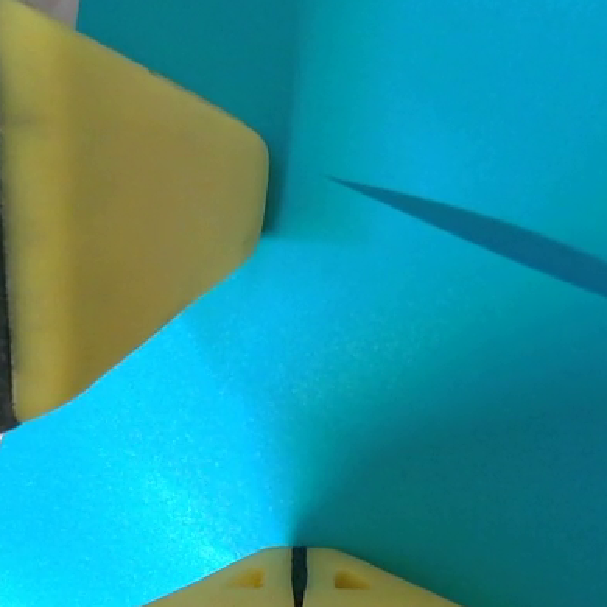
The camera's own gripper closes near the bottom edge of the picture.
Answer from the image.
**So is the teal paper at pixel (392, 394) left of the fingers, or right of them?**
right

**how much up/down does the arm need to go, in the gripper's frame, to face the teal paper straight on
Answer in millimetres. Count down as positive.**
-32

